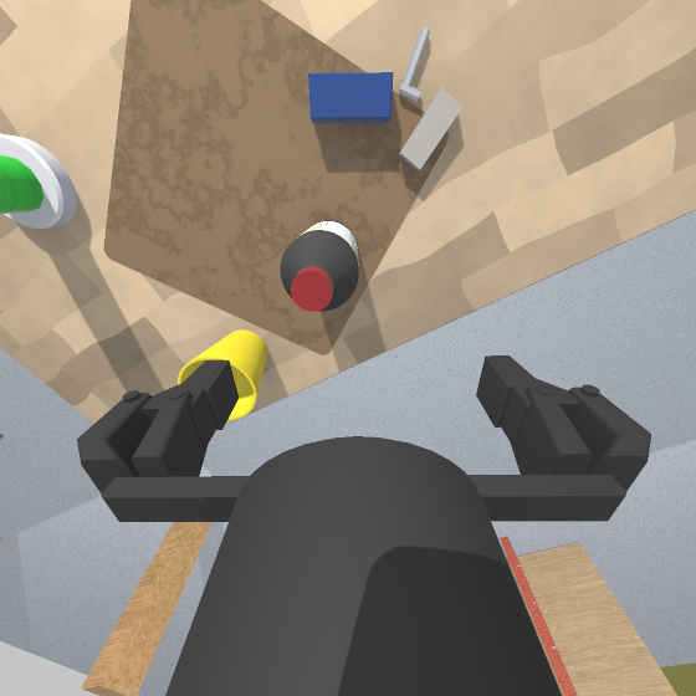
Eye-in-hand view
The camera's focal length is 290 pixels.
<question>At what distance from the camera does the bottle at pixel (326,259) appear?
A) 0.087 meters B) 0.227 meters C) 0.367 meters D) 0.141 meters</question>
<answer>B)</answer>
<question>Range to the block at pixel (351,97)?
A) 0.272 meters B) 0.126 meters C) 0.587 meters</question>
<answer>A)</answer>
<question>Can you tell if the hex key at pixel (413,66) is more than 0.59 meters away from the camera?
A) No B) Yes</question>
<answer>A)</answer>
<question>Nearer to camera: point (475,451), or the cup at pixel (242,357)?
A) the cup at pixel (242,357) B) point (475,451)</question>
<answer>A)</answer>
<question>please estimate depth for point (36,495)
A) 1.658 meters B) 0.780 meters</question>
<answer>A)</answer>
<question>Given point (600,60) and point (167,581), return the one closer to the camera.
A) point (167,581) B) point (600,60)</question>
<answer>B)</answer>
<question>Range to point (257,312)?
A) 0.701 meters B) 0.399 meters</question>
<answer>B)</answer>
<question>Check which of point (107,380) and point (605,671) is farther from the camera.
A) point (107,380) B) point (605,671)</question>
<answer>B)</answer>
